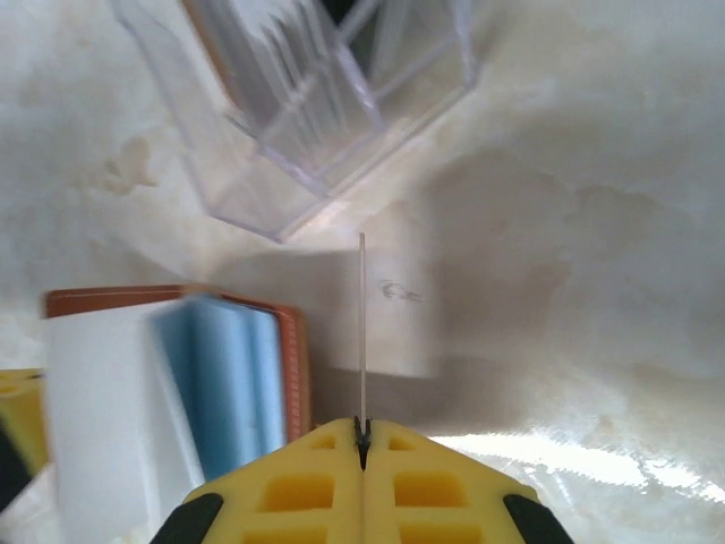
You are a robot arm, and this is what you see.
> What depth does the camera see point <581, 347> at, in centimetres?
13 cm
> Camera-to-light blue card at pixel <228, 374> range, in centimetres?
15 cm
> What depth does the camera see the thin card at pixel <363, 330> at, in centimetres?
16 cm
